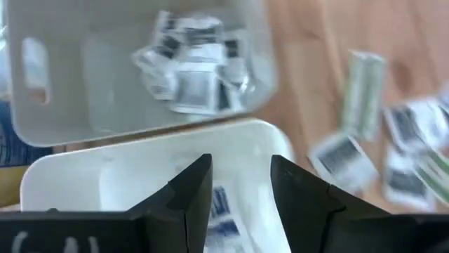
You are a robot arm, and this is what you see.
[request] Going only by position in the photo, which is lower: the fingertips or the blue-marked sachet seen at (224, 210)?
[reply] The blue-marked sachet seen at (224, 210).
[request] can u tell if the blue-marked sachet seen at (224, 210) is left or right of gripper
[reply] Left.
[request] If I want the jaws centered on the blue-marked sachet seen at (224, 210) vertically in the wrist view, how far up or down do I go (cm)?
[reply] Down: 9.0cm.
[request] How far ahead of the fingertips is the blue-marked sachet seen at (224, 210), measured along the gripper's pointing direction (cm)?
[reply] About 7.8cm.
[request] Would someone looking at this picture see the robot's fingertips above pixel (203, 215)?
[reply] Yes.
